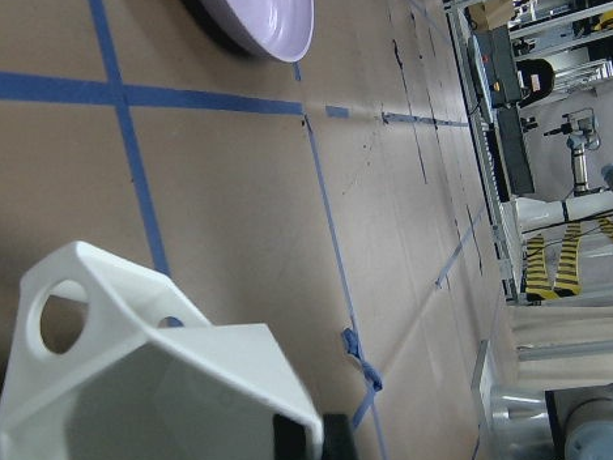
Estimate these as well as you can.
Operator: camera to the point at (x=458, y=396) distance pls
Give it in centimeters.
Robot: I'd estimate 82.8 centimeters.
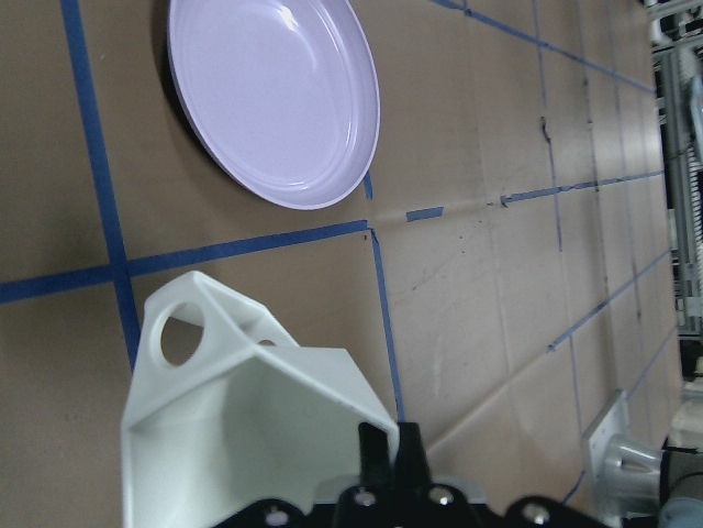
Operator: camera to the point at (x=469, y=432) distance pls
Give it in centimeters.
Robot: I'd estimate 57.9 centimeters.
